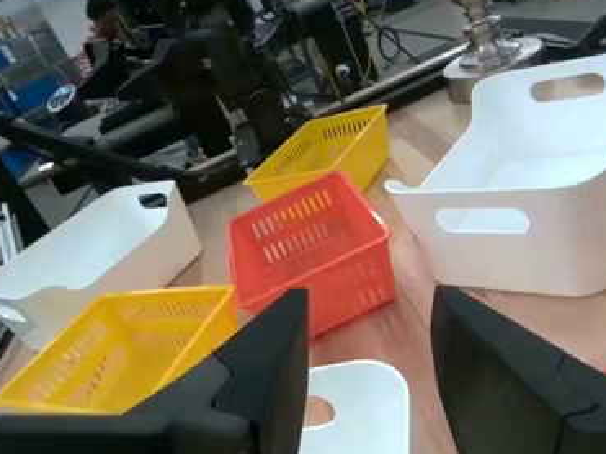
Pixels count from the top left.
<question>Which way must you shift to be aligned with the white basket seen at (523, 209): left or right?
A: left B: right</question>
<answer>B</answer>
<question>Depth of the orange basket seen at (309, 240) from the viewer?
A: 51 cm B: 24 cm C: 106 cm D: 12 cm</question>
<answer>A</answer>
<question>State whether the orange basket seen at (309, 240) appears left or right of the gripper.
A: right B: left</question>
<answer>B</answer>
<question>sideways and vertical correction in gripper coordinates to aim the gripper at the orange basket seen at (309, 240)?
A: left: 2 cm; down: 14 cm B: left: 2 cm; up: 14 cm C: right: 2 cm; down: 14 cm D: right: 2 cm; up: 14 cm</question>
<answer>A</answer>
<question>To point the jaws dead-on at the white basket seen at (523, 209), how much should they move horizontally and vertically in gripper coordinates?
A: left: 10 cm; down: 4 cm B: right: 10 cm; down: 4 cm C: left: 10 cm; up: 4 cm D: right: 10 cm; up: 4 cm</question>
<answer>B</answer>
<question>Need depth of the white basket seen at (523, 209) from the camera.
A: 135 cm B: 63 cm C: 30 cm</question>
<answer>C</answer>
